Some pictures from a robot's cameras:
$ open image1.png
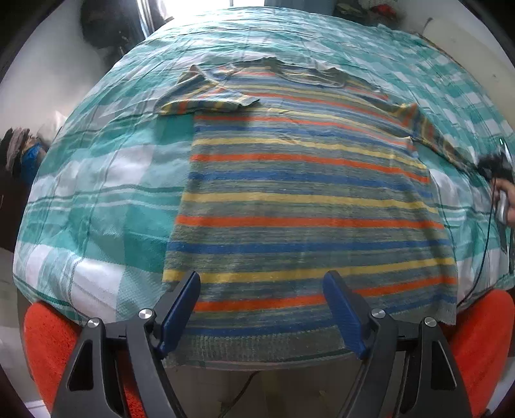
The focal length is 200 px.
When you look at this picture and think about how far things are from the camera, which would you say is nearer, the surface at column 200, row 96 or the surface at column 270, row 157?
The surface at column 270, row 157
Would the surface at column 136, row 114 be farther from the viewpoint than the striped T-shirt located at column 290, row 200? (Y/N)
Y
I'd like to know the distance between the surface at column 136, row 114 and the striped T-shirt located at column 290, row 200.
Approx. 32.0cm
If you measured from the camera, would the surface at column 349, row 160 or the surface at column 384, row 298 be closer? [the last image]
The surface at column 384, row 298
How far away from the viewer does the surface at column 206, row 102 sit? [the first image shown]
Approx. 25.0cm
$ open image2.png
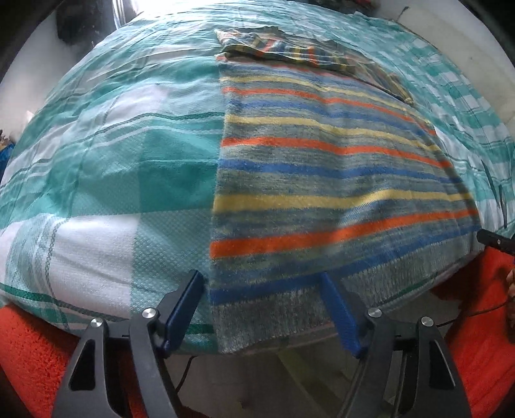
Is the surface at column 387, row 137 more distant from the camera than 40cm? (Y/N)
N
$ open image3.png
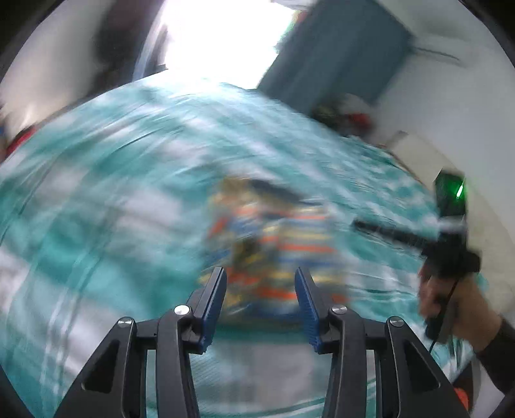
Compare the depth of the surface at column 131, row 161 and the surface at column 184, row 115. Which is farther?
The surface at column 184, row 115
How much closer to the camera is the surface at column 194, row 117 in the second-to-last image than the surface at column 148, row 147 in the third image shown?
12.7cm
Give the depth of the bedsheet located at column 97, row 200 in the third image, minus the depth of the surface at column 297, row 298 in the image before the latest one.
6.3cm
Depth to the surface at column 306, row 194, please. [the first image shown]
Approx. 20.7cm
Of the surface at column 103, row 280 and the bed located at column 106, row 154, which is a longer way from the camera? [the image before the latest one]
The bed located at column 106, row 154
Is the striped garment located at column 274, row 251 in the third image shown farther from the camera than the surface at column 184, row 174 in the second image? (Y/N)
Y
